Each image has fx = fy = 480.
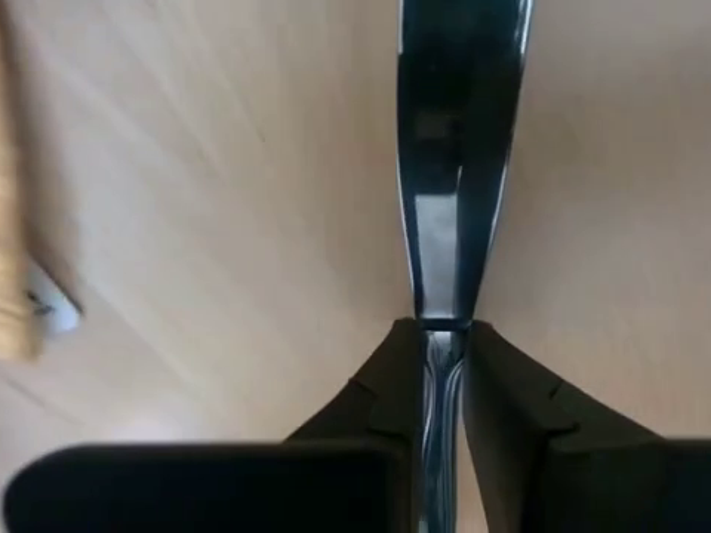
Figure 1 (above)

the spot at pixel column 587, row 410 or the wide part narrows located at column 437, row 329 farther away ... wide part narrows located at column 437, row 329
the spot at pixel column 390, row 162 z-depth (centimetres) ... 9.6
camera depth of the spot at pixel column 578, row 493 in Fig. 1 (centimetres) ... 4.9
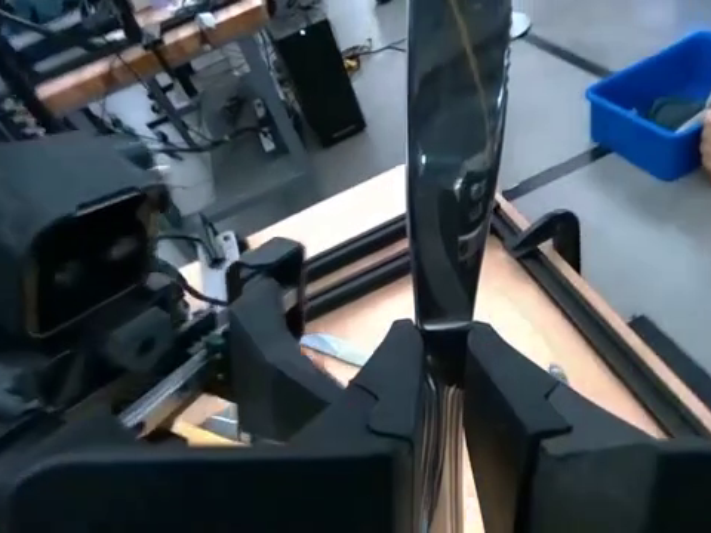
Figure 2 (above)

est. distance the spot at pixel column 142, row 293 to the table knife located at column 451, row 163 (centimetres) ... 13.2
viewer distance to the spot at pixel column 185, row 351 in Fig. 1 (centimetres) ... 13.1
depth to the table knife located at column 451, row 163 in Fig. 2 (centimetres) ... 8.7
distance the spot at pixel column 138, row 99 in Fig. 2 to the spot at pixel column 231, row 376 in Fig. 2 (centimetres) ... 253.0
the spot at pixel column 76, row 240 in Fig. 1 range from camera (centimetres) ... 11.5
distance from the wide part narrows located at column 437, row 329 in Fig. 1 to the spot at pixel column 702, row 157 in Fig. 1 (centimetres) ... 6.2
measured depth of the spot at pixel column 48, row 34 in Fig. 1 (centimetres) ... 9.0
